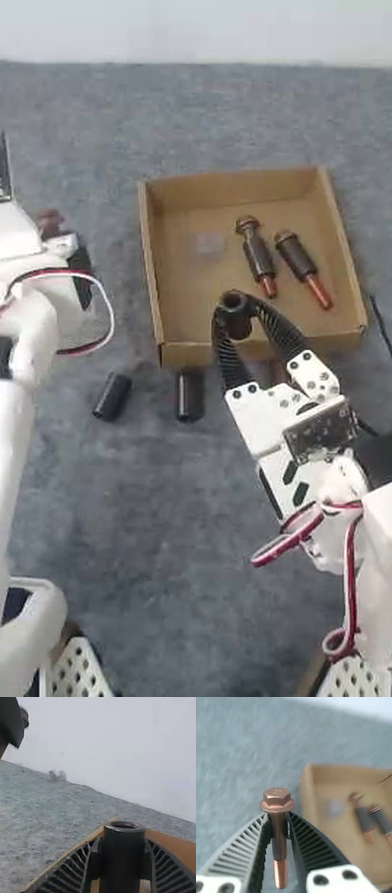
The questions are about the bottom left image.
please estimate depth for the sleeve @ column 121, row 871
roughly 115 mm
If I'm looking through this camera, how far away is the spot at pixel column 94, row 698?
roughly 456 mm
Is the spot at pixel column 46, row 733 nearer the camera than the spot at pixel column 126, row 846, or is it the reverse?
the spot at pixel column 126, row 846
What distance separates the spot at pixel column 11, row 752 from the camera?
roughly 594 mm
At what distance from the camera does the spot at pixel column 186, row 727 appear?
roughly 392 mm
depth of the spot at pixel column 174, row 820
roughly 425 mm
Report the depth value at the spot at pixel column 180, row 830.
roughly 392 mm
